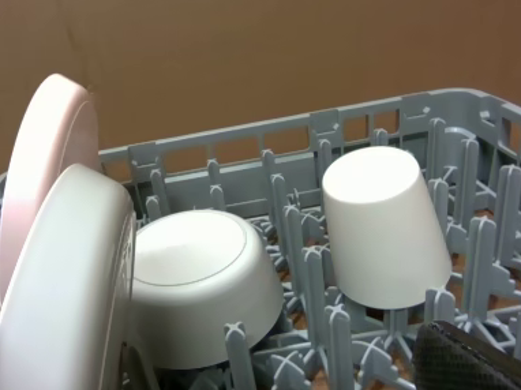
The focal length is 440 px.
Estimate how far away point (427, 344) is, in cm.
9.1
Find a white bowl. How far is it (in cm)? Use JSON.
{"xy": [205, 285], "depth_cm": 25.2}
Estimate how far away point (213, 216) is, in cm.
31.0
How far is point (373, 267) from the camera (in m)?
0.270
